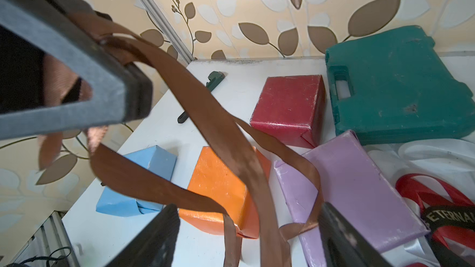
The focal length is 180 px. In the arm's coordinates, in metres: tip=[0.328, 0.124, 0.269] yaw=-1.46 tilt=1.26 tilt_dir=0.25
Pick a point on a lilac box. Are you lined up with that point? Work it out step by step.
Lilac box: pixel (352, 182)
Spot straight below the gripper: (310, 263)
Error right in the picture ≈ 0.078 m
Error up in the picture ≈ 0.076 m
Picture right, in the arm's axes = (cos(yaw), sin(yaw)) = (cos(-1.46), sin(-1.46)) = (0.111, -0.994)
Picture up, in the arm's axes = (-sin(yaw), cos(yaw)) = (0.994, 0.111)
Move = error right * picture right + error up * picture up = 0.078 * (0.111, -0.994) + 0.076 * (0.994, 0.111) = (0.084, -0.069) m
Goal = tip + move = (0.328, 0.124) + (0.084, -0.069) = (0.412, 0.055) m
Distance to move = sqrt(0.084^2 + (-0.069)^2) = 0.109 m
Lined up (within 0.02 m)? 0.109 >= 0.02, so no
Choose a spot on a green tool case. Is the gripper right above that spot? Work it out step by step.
Green tool case: pixel (397, 86)
Spot straight below the gripper: (310, 263)
Error right in the picture ≈ 0.207 m
Error up in the picture ≈ 0.226 m
Picture right, in the arm's axes = (cos(yaw), sin(yaw)) = (cos(-1.46), sin(-1.46)) = (0.111, -0.994)
Picture up, in the arm's axes = (-sin(yaw), cos(yaw)) = (0.994, 0.111)
Move = error right * picture right + error up * picture up = 0.207 * (0.111, -0.994) + 0.226 * (0.994, 0.111) = (0.248, -0.181) m
Goal = tip + move = (0.328, 0.124) + (0.248, -0.181) = (0.576, -0.057) m
Distance to move = sqrt(0.248^2 + (-0.181)^2) = 0.307 m
Lined up (within 0.02 m)? 0.307 >= 0.02, so no
